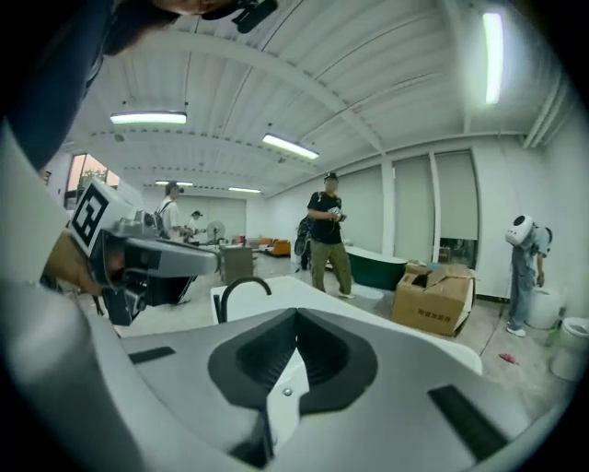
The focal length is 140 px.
Out of the surface at (257, 171) and the faucet at (225, 299), closest to the camera is the faucet at (225, 299).
The camera sees the surface at (213, 239) at a depth of 5.3 metres.
Seen from the camera, the surface at (243, 268) lies at a depth of 2.3 metres.
Weighing the surface at (257, 194) against the surface at (390, 264) for camera distance, the nearer is the surface at (390, 264).
Of the surface at (401, 132) and the surface at (241, 194), the camera is farther from the surface at (241, 194).
